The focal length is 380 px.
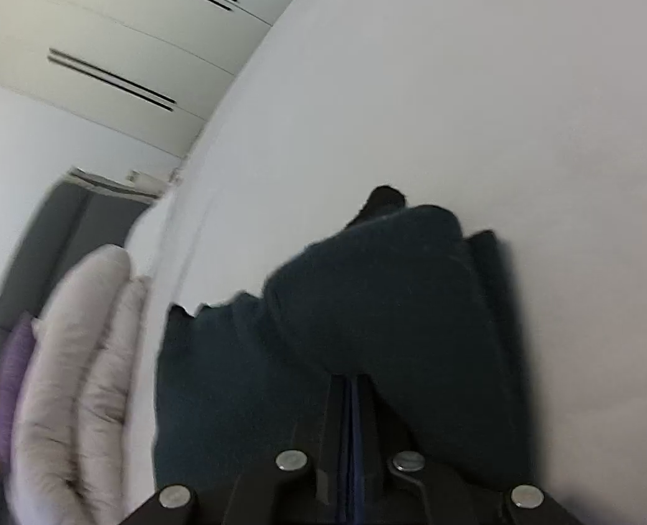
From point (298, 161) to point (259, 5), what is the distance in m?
2.00

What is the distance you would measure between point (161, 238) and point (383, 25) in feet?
3.81

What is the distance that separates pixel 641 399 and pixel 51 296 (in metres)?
1.85

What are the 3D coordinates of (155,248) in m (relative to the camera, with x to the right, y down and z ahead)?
(-0.602, -0.058, 1.306)

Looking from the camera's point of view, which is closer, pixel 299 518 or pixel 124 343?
pixel 299 518

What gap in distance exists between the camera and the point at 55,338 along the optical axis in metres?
0.78

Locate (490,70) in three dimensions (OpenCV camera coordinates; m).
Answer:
(0.086, -0.104, 0.176)

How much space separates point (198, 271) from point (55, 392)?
53.1 cm

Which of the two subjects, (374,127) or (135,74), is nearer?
(374,127)

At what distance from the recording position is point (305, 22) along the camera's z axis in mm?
666

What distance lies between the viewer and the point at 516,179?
141 mm

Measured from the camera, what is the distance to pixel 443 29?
0.744ft

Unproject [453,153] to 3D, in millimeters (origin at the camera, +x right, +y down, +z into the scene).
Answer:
(64, -55, 181)

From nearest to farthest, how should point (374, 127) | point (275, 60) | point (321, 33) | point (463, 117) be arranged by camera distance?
1. point (463, 117)
2. point (374, 127)
3. point (321, 33)
4. point (275, 60)

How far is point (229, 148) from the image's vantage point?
28.66 inches

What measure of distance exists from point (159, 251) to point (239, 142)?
2.202ft

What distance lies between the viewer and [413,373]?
0.404 feet

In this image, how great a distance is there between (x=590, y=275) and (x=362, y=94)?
245mm

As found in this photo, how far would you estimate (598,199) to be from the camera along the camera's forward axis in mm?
106

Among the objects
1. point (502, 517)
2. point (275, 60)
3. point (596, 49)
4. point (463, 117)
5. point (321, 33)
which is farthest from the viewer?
point (275, 60)

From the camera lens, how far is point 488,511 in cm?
6.5

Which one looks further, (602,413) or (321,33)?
(321,33)

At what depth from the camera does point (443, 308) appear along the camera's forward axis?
4.91 inches
